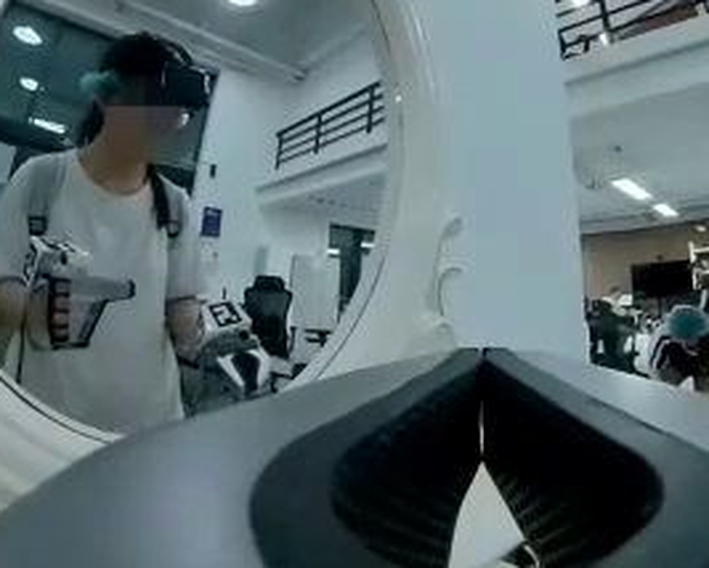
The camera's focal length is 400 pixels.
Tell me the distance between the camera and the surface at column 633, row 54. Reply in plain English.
Its depth is about 2.052 metres.
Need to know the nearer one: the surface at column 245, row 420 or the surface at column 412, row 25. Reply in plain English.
The closer one is the surface at column 245, row 420.
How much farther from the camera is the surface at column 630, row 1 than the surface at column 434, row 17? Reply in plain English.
Just about 1.739 metres.
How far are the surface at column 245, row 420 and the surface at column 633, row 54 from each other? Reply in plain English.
3.218 metres
